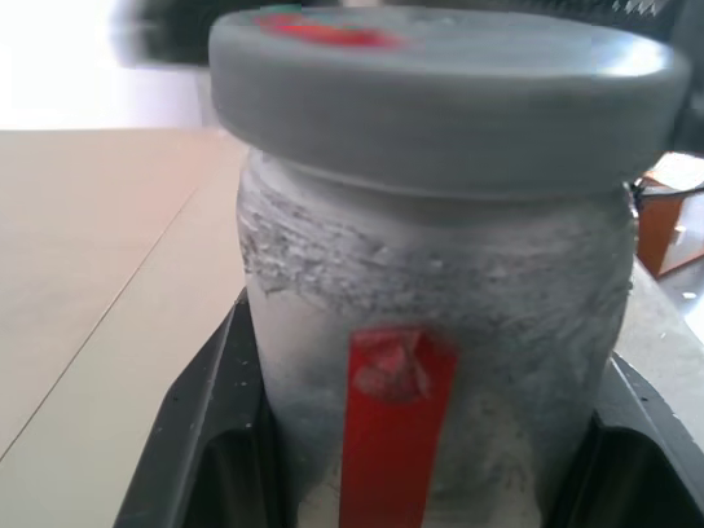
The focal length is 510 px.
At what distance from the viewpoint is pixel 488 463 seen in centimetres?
5.9

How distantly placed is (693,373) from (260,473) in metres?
0.30

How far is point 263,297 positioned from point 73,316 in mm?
339

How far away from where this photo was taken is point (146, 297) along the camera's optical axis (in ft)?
1.19

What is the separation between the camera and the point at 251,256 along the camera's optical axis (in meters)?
0.06

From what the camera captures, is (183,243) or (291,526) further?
(183,243)

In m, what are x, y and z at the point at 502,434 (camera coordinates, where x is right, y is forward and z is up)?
(0.017, 0.058, -0.019)

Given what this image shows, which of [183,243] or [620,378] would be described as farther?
[183,243]

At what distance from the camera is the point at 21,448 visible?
0.25 m

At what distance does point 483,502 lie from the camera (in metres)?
0.06

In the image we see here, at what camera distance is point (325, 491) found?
0.06m

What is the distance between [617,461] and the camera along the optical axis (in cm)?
6.2

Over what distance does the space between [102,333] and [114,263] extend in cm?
9.0

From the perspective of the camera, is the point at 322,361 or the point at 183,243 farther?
the point at 183,243

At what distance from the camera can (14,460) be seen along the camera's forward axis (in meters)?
0.25

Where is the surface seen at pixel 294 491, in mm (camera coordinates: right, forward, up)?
(-7, 66, -29)
